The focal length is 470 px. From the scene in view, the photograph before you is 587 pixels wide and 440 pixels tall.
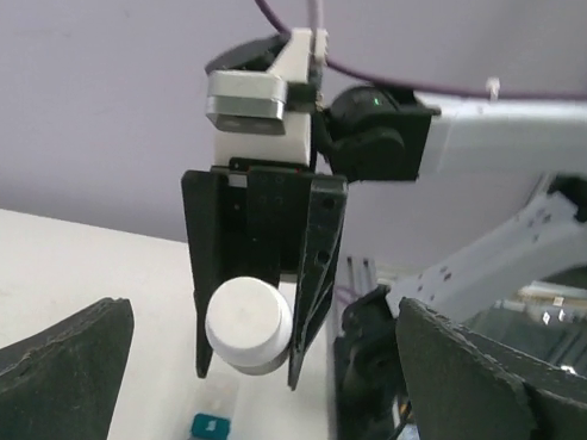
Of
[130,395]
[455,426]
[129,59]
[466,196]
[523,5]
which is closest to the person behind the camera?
[455,426]

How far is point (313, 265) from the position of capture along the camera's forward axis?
281 millimetres

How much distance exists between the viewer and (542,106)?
1.245ft

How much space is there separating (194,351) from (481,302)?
342mm

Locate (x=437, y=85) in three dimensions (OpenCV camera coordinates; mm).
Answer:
(202, -188, 683)

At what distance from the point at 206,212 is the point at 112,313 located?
0.521 ft

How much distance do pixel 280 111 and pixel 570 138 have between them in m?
0.259

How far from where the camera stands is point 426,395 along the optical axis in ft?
0.387

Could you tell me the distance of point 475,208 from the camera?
2.588 feet

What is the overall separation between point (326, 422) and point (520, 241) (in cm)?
28.7

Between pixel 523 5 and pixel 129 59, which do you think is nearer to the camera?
pixel 523 5

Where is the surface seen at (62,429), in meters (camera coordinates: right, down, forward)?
(-0.049, 0.045, 0.093)

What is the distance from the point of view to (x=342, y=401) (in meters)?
0.548

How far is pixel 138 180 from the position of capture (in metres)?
0.774

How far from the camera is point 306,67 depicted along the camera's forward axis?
25.3 centimetres

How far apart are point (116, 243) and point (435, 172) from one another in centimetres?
53.9

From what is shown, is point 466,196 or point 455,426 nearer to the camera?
point 455,426

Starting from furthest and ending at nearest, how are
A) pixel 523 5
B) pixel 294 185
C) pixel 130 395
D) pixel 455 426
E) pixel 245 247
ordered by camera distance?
pixel 523 5 → pixel 130 395 → pixel 245 247 → pixel 294 185 → pixel 455 426

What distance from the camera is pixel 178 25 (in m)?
0.659

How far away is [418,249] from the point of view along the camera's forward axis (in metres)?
0.832

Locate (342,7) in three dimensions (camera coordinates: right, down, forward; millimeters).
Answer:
(63, -279, 639)

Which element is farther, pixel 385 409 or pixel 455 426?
pixel 385 409

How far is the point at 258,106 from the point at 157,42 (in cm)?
49.9
